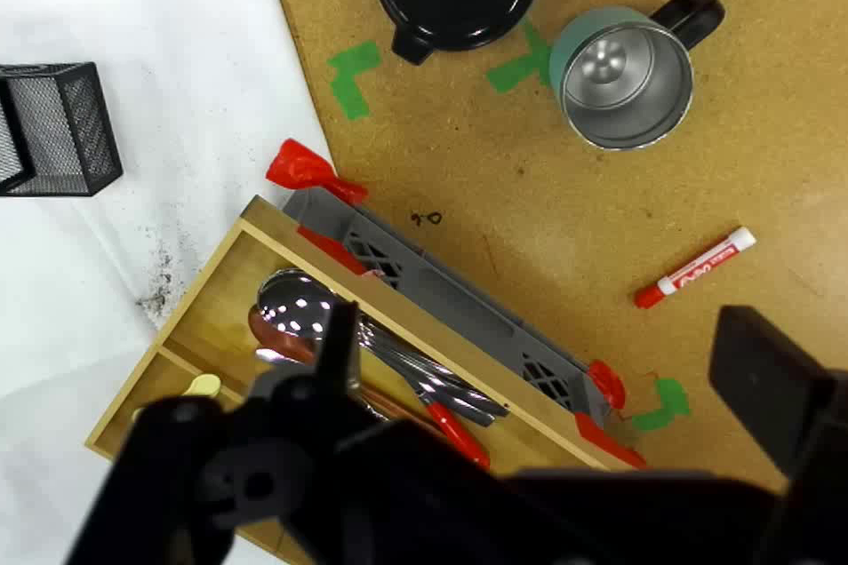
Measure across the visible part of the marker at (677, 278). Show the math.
Actual span ≈ 12.0 cm
Endpoints: (637, 304), (750, 233)
Span in pixels = √((750 − 637)² + (304 − 233)²) = 133 px
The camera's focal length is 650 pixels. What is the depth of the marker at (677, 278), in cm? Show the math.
Depth = focal length × actual span ÷ span in pixels = 650 × 12.0 ÷ 133 = 58.6 cm
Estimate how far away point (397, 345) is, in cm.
55.7
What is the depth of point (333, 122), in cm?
60.5
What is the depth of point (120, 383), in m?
0.766
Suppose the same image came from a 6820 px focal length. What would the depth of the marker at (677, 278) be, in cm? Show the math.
Depth = focal length × actual span ÷ span in pixels = 6820 × 12.0 ÷ 133 = 615.3 cm
